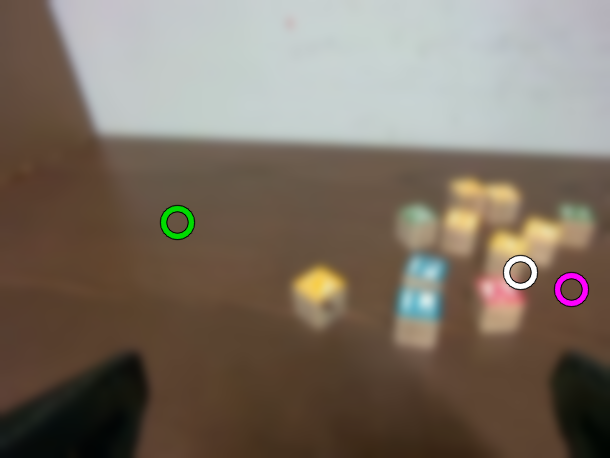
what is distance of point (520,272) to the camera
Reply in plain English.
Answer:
Its depth is about 34cm.
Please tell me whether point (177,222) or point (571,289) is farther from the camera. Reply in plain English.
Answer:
Point (177,222) is deeper.
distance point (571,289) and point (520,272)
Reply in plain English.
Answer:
Close to 4cm.
